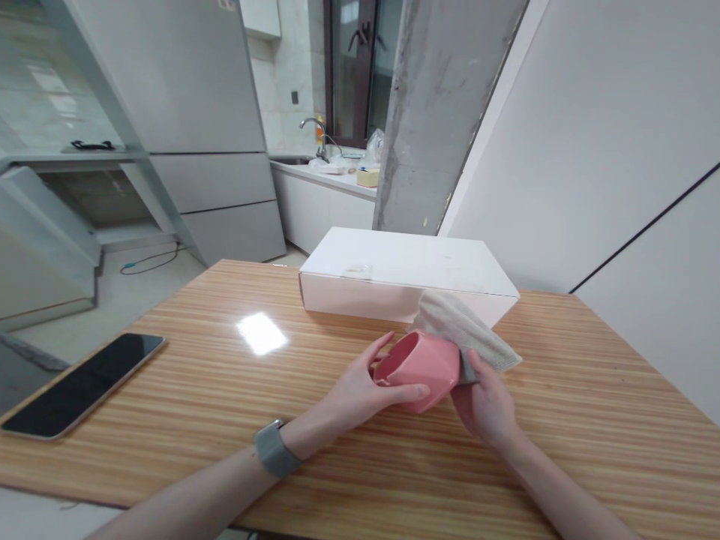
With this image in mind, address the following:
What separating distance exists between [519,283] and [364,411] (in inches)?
31.84

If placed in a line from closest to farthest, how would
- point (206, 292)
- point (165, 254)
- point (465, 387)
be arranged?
point (465, 387) < point (206, 292) < point (165, 254)

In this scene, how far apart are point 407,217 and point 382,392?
649mm

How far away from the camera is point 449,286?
1.197 feet

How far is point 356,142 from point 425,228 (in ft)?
4.81

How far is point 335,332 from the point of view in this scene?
16.06 inches

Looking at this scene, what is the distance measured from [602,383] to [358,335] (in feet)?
1.27

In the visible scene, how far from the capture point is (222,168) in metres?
1.20

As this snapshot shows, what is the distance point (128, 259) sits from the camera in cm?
180.9

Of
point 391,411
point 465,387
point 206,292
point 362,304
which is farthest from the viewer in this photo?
point 206,292

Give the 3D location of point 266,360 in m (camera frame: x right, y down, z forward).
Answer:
(-0.144, 0.185, 0.366)

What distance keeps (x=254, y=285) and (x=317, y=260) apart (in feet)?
0.65

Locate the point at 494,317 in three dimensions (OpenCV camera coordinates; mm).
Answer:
(218, 102, 381)

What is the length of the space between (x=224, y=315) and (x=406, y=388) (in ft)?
1.20

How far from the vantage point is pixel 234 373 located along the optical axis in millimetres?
340

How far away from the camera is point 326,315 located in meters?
0.44

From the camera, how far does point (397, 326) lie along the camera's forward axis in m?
0.42

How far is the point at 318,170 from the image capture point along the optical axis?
46.64 inches

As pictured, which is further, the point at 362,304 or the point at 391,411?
the point at 362,304

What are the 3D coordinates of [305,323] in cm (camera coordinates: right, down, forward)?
(-9.9, 12.6, 42.6)

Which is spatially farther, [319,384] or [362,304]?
[362,304]

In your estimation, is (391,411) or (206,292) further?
(206,292)

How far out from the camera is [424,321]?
0.36 meters
